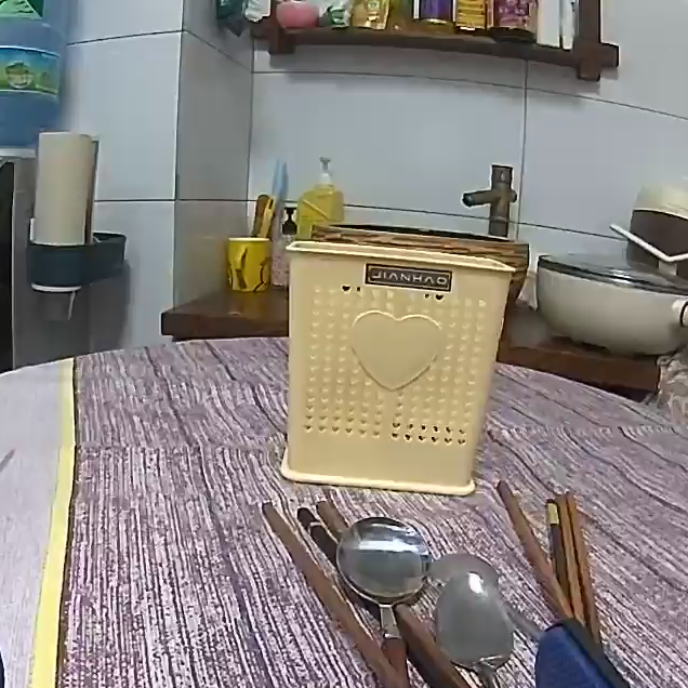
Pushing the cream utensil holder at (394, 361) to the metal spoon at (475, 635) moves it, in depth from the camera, closer
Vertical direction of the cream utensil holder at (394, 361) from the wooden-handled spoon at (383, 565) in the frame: up
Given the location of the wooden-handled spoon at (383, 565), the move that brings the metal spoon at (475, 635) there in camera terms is 3.8 centimeters left, 2.8 centimeters up and 3.0 centimeters forward.
